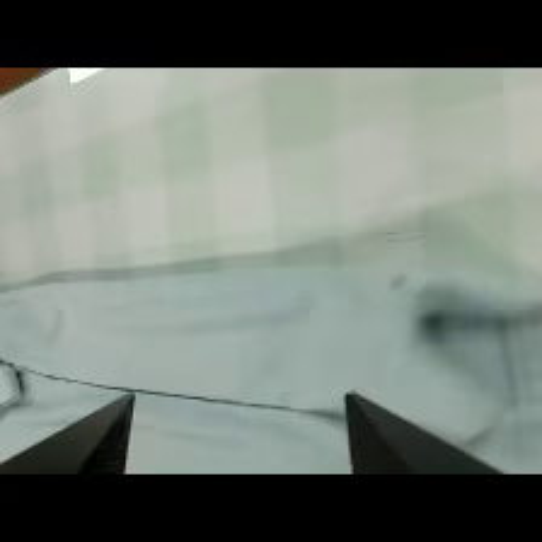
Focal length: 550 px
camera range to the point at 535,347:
23.3 cm.
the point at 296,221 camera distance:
29.8 cm.
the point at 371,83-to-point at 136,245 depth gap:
10.7 cm.
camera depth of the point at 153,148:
35.8 cm.
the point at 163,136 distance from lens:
35.2 cm.
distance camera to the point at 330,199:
28.4 cm.
